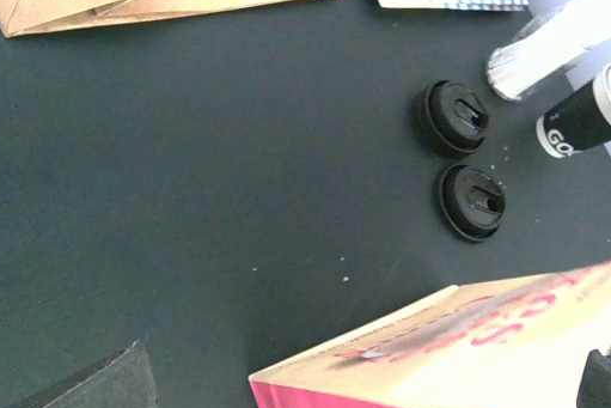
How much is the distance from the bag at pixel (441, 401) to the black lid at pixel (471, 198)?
around 34.4 cm
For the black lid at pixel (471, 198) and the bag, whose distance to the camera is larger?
the black lid
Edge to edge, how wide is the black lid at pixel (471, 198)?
around 7.8 cm
